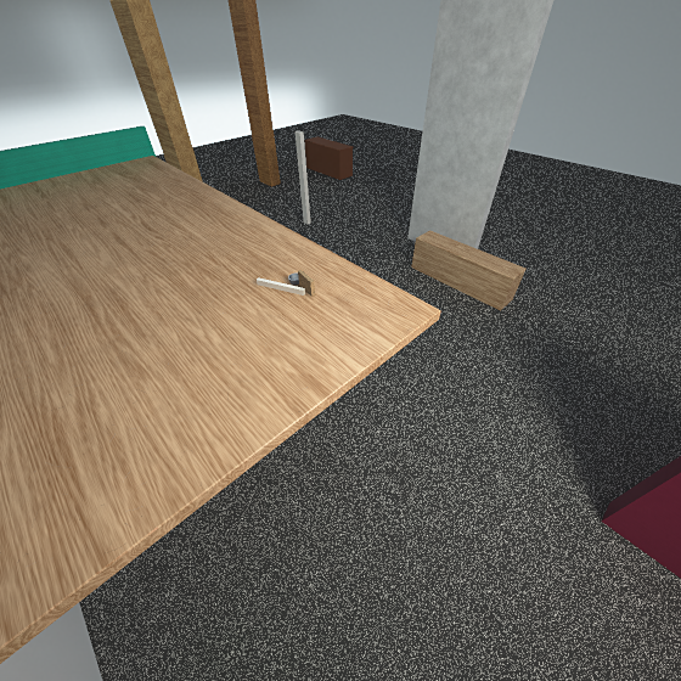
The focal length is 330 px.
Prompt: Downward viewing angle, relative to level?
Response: 45°

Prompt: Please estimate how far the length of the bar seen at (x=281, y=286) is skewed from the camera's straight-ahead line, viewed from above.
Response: 68°

